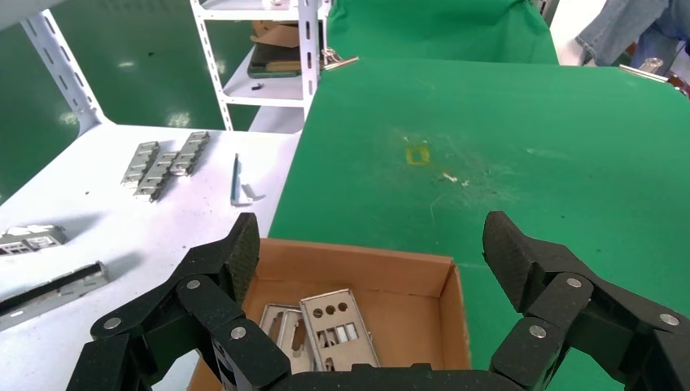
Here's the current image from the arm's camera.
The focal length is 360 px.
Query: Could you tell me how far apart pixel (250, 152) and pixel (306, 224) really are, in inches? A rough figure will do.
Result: Approximately 12 in.
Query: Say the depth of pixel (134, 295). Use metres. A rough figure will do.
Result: Approximately 0.46 m.
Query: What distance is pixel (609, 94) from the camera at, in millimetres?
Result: Approximately 584 mm.
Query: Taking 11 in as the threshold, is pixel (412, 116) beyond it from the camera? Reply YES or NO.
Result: YES.
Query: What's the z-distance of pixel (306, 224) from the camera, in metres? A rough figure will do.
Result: Approximately 0.39 m.
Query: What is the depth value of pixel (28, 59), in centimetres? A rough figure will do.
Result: Approximately 233 cm.
